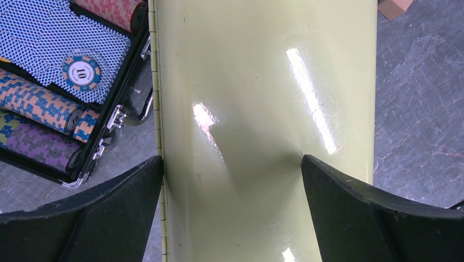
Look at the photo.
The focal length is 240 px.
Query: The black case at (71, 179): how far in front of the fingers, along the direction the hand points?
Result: Approx. 2.2 in.
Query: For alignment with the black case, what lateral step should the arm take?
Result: Should be 7.7 in to the left.
